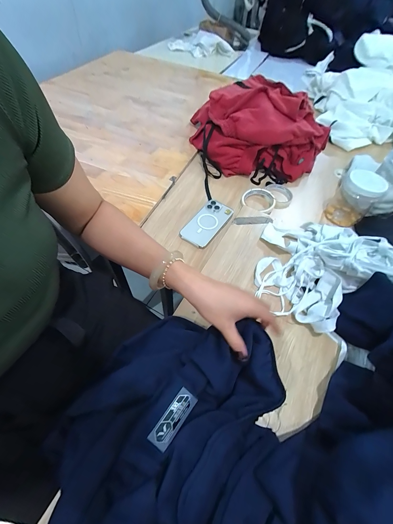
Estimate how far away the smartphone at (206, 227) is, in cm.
59.2
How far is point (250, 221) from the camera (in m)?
0.56
